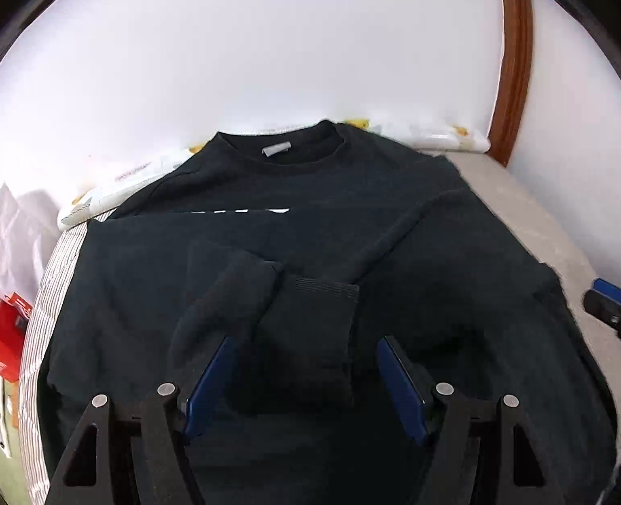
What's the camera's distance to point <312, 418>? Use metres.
0.118 m
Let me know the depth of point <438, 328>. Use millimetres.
150 mm
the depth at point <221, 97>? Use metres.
0.310 m
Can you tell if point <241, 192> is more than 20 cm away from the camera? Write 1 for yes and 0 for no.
1
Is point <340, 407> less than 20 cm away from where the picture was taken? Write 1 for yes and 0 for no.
1
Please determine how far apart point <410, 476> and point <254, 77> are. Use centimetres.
47.2 cm
